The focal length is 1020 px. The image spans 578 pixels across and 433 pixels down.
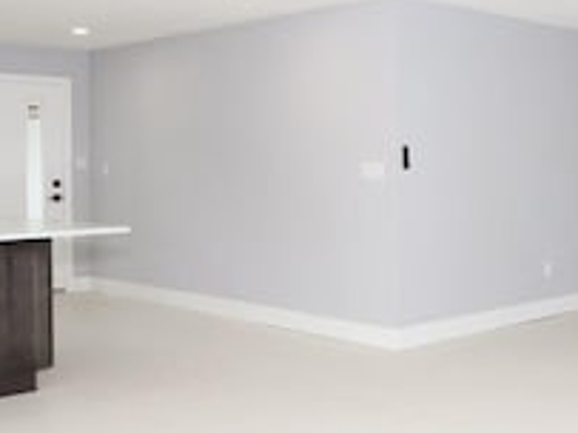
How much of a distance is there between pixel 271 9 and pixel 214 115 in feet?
4.27

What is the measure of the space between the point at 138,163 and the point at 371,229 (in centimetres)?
324

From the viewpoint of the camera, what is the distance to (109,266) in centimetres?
991

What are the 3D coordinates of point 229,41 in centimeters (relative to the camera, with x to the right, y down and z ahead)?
(-43, -135, 826)

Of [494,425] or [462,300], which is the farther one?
[462,300]

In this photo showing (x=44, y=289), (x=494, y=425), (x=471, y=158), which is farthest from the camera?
(x=471, y=158)

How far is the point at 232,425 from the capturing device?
484 centimetres

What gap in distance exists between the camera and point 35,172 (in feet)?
33.0

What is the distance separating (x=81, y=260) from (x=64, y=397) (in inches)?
184

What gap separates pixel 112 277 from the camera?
988 centimetres

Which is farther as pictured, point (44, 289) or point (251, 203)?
point (251, 203)

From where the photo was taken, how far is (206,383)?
582 cm

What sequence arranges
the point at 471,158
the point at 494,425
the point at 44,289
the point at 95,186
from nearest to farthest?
the point at 494,425, the point at 44,289, the point at 471,158, the point at 95,186

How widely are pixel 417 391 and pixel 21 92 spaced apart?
5836 mm

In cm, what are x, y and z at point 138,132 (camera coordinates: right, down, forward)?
(-126, -73, 947)

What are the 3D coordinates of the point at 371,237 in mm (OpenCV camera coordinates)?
(553, 142, 6847)

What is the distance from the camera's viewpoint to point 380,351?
660 cm

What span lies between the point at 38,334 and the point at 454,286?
2.66 m

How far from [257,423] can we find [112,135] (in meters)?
5.45

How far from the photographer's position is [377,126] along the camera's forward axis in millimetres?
6804

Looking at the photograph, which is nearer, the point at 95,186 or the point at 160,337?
the point at 160,337

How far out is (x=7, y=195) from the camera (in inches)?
391

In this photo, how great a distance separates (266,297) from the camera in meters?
7.87
